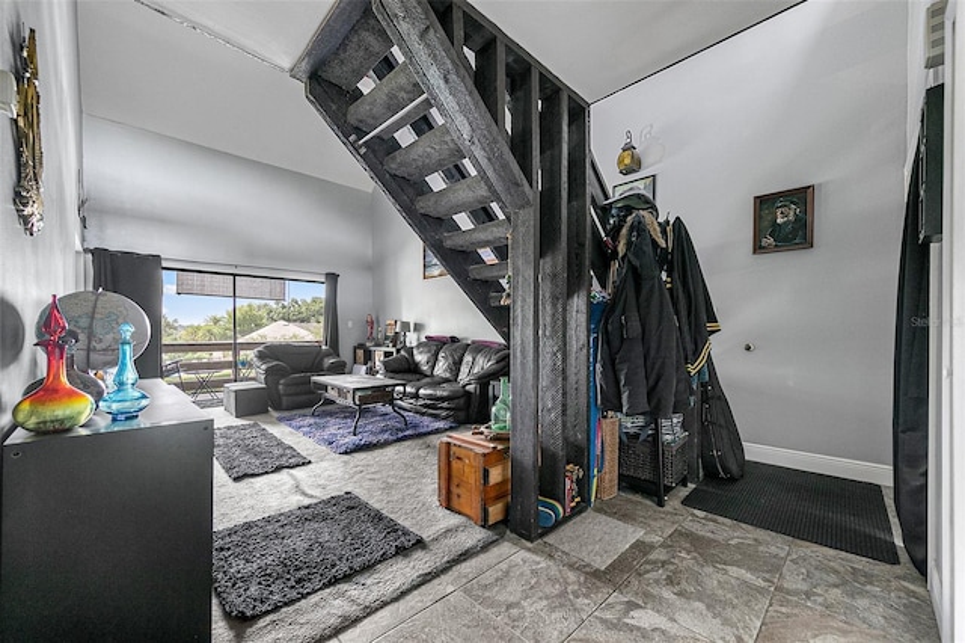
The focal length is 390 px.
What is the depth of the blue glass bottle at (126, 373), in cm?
114.6
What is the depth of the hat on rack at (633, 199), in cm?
261.5
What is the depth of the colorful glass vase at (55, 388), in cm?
97.0
